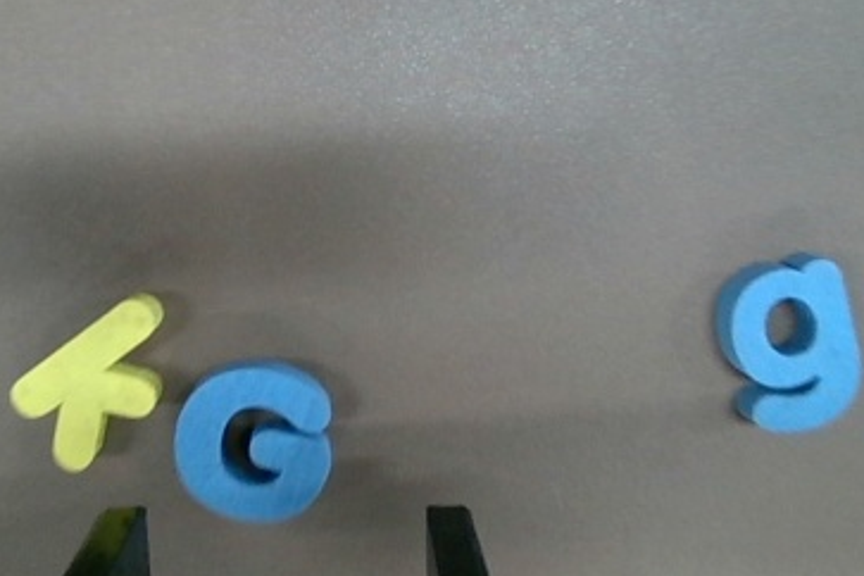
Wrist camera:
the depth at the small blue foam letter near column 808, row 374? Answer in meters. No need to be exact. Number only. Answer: 0.18
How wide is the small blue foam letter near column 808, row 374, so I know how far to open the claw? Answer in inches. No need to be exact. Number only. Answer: 1
